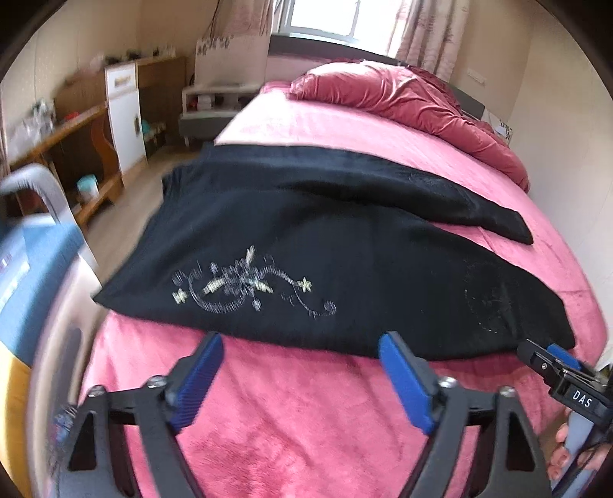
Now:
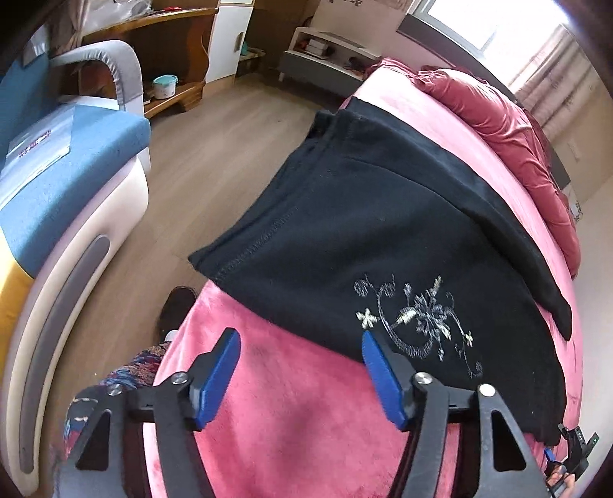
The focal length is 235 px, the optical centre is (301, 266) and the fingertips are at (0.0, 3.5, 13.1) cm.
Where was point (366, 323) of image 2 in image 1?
[180, 299]
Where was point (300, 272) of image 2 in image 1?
[142, 283]
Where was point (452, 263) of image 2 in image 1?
[270, 231]
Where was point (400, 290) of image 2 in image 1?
[207, 269]
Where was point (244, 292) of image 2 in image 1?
[116, 305]
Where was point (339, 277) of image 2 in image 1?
[162, 278]
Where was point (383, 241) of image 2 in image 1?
[194, 242]
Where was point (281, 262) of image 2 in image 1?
[133, 282]
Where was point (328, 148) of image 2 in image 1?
[169, 199]
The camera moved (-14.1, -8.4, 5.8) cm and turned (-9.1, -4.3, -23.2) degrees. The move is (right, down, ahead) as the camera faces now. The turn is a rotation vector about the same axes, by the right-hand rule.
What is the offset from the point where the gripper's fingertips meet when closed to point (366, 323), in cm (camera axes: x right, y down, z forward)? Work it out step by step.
Same point in image 1: (180, 299)
Lens distortion: too large to triangulate
Depth: about 15.2 cm
Right of the camera: about 4.4 cm
Down from the camera: about 3.8 cm
Offset = (right, down, depth) - fingertips = (4.4, 3.8, 15.2) - (0.0, 3.5, 13.1) = (4.4, 0.3, 2.1) cm
Is that point where the fingertips would close? no
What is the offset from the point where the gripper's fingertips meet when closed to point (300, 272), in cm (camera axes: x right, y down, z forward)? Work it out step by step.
Same point in image 1: (142, 283)
Lens distortion: too large to triangulate
Depth: about 15.7 cm
Right of the camera = (x - centre x) * depth / focal length = (300 - 301) * 15.7 / 235 = -0.1 cm
Down from the camera = (y - centre y) * depth / focal length = (272 - 266) * 15.7 / 235 = 0.4 cm
Offset = (right, down, depth) - fingertips = (-0.1, 0.4, 15.7) - (0.0, 3.5, 13.1) = (-0.1, -3.1, 2.6) cm
Is that point where the fingertips would close? no
